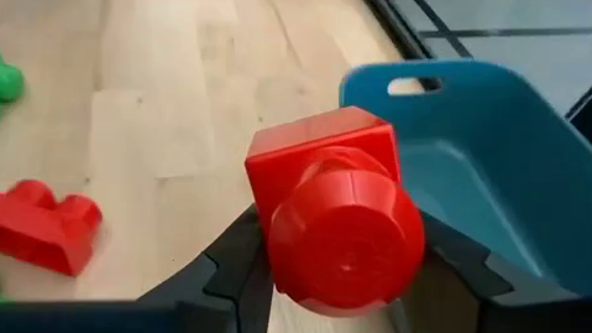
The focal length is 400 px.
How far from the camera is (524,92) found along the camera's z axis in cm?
28.8

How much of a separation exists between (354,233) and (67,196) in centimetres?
23.0

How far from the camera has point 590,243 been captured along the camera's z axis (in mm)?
245

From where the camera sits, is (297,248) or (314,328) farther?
(314,328)

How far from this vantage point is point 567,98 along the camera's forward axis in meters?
1.850

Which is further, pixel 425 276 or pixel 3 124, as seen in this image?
pixel 3 124

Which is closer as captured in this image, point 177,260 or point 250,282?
point 250,282

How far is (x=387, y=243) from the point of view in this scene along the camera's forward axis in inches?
2.84

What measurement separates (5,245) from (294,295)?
22.8 cm

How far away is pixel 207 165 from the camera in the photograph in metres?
0.303

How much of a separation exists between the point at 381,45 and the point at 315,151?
15.08 inches

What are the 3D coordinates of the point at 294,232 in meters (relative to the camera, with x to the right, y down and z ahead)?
(0.000, 0.012, 0.073)

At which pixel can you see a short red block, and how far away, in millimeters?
[330, 216], 71 millimeters

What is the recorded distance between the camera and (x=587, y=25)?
93.36 inches

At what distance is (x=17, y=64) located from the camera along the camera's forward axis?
34.3cm

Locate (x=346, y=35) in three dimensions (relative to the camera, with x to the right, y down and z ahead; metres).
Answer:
(0.056, -0.145, 0.440)

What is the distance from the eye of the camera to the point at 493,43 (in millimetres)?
2091

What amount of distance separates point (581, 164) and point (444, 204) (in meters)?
0.091
